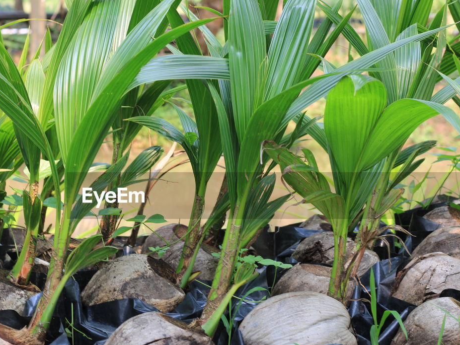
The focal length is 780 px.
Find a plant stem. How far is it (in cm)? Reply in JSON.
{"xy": [53, 279], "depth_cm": 147.5}
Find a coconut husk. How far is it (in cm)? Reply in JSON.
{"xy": [298, 324], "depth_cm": 146.1}
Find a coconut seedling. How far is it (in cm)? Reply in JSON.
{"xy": [354, 161], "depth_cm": 144.2}
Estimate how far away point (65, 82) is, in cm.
142.0
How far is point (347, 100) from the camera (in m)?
1.326
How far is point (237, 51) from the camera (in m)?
1.401
